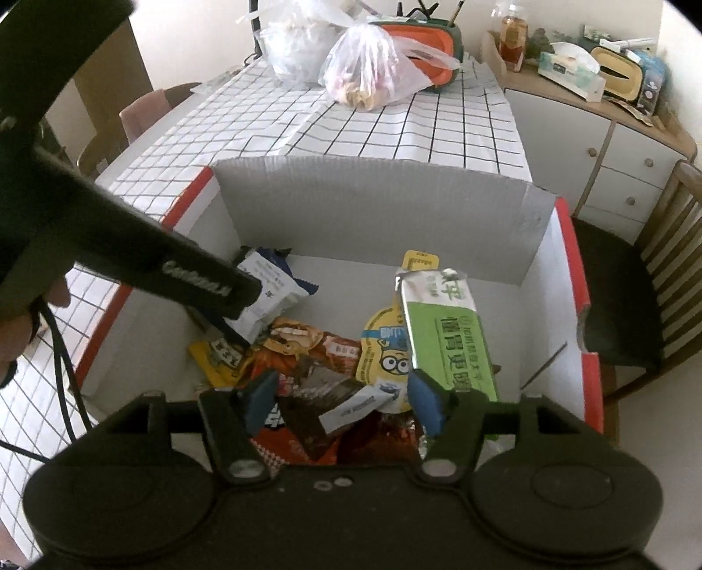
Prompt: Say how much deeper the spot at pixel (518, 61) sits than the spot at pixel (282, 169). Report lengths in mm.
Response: approx. 306 millimeters

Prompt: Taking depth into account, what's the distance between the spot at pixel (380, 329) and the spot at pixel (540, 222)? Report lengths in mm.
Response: approx. 142 millimeters

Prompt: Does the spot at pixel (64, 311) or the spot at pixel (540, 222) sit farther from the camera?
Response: the spot at pixel (64, 311)

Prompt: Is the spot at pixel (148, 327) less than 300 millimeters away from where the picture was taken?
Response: yes

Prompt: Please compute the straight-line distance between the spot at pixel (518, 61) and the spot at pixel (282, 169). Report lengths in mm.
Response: approx. 719 millimeters

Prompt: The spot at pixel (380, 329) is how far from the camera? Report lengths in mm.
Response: approx. 206 millimeters

